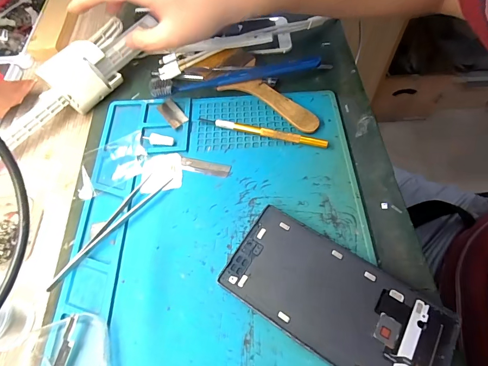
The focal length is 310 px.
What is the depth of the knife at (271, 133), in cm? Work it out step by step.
Edges: (200, 120), (328, 145)
Real size parallel to the image plane ≈ 13.3 cm
Size in pixels = √((328 − 200)² + (145 − 120)²) = 130 px
Distance from the camera = focal length × real size / size in pixels = 310 × 13.3 / 130 = 31.7 cm
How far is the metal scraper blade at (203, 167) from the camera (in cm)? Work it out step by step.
Edges: (181, 163), (230, 173)
Real size parallel to the image plane ≈ 4.8 cm
Size in pixels = √((230 − 181)² + (173 − 163)²) = 50 px
Distance from the camera = focal length × real size / size in pixels = 310 × 4.8 / 50 = 29.8 cm
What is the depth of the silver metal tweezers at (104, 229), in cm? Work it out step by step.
Edges: (47, 289), (172, 176)
Real size parallel to the image plane ≈ 14.5 cm
Size in pixels = √((172 − 47)² + (289 − 176)²) = 169 px
Distance from the camera = focal length × real size / size in pixels = 310 × 14.5 / 169 = 26.6 cm
